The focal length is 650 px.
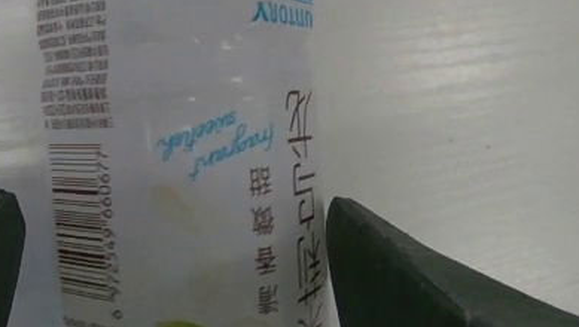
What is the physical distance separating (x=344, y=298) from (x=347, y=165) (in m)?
0.070

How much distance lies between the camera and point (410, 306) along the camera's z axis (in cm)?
9.6

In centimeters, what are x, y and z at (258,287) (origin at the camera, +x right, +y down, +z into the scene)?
(-0.6, 2.4, 12.7)

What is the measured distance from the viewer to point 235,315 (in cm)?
12.5

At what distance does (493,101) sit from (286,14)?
0.104 metres

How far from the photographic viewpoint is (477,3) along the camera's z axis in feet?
0.687

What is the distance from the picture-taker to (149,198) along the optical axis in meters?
0.119

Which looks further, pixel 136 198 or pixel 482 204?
pixel 482 204

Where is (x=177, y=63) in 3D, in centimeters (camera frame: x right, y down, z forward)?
(-2.1, -1.9, 11.9)

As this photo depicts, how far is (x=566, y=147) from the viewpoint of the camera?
22.2 cm

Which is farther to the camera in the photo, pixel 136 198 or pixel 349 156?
pixel 349 156

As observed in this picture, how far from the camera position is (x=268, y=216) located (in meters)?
0.129

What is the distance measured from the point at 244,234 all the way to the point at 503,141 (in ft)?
0.389

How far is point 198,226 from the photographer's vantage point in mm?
121

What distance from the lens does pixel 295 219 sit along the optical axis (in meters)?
0.134

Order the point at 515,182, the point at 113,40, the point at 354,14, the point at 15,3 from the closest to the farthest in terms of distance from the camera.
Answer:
the point at 113,40
the point at 15,3
the point at 354,14
the point at 515,182
